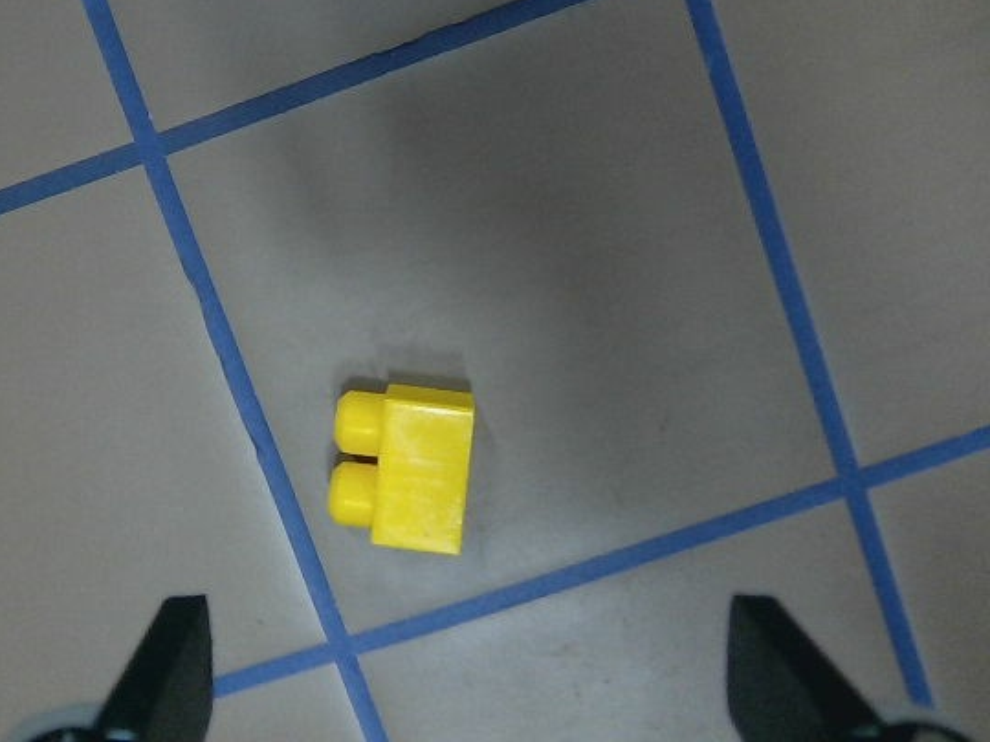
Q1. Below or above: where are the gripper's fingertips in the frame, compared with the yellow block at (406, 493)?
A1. Below.

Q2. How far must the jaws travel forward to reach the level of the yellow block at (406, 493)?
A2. 7 inches.

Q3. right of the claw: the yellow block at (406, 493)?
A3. No.

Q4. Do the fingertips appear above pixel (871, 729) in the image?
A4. Yes.

